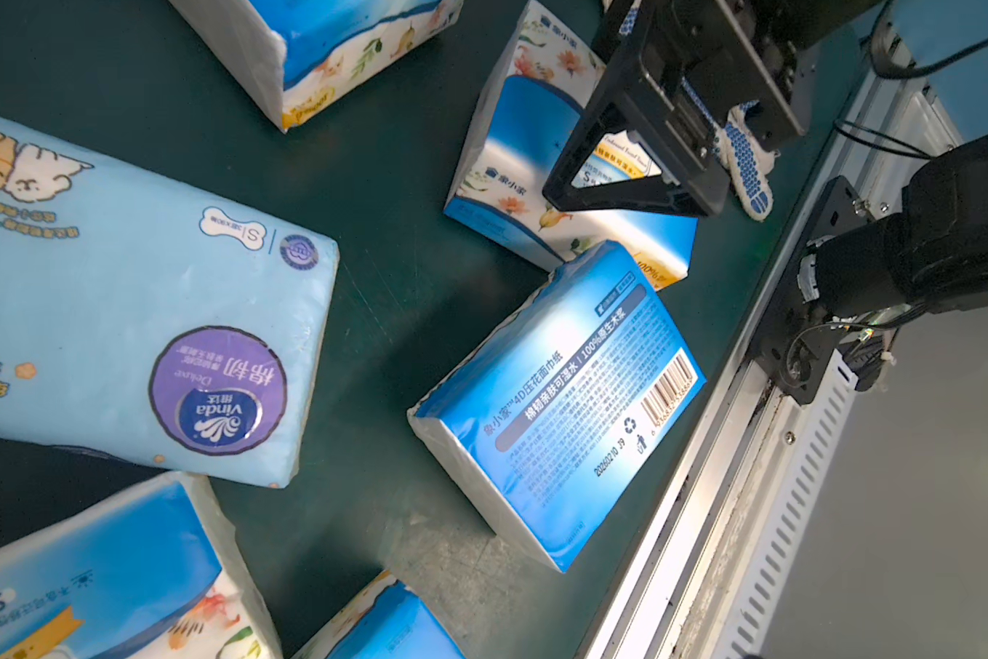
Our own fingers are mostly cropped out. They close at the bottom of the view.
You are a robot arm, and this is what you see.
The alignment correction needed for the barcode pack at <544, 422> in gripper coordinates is 2.6cm to the right and 2.8cm down.
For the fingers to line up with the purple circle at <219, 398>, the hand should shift 9.8cm to the left.
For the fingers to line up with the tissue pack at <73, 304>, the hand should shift 13.9cm to the left.
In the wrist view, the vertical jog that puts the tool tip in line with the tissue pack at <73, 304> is 3.5cm up.
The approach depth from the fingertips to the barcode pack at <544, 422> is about 12.7cm.
